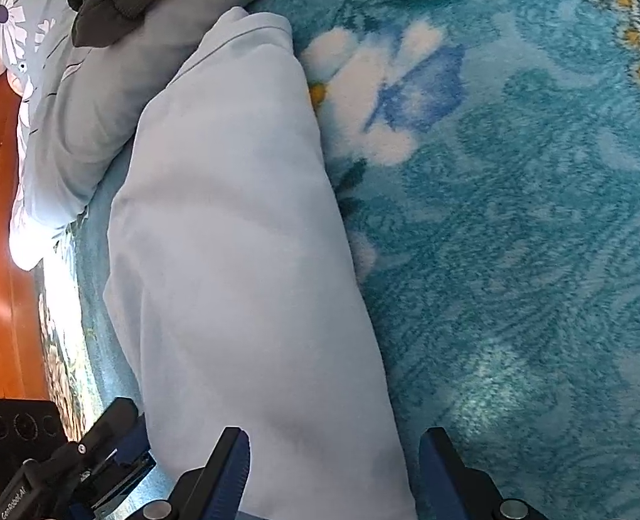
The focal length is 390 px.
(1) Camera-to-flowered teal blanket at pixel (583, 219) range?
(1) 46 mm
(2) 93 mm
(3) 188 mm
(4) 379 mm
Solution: (2) 93 mm
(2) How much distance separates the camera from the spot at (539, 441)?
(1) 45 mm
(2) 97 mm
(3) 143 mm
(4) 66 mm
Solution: (2) 97 mm
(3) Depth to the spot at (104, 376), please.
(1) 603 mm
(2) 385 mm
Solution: (2) 385 mm
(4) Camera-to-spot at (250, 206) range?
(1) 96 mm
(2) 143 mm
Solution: (2) 143 mm
